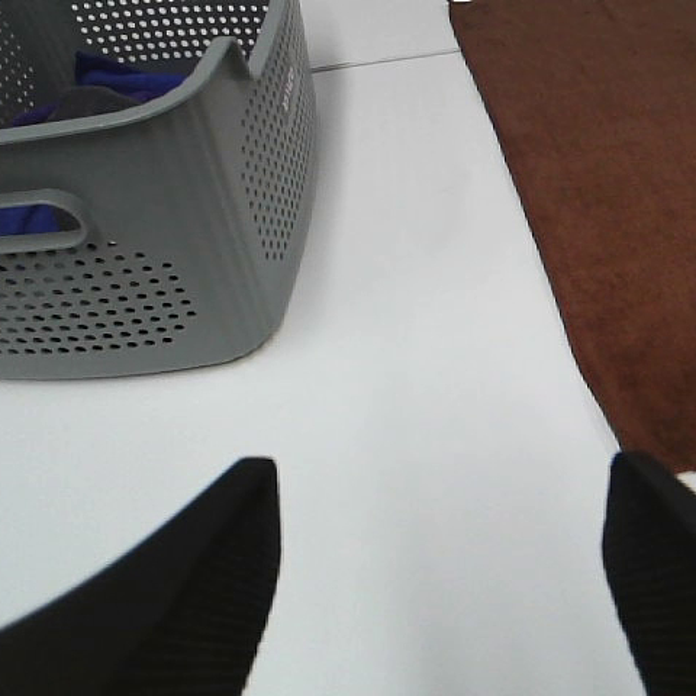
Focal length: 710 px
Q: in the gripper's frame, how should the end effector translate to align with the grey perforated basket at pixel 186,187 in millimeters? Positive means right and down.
(-121, -6)
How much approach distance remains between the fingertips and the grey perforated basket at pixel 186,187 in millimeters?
254
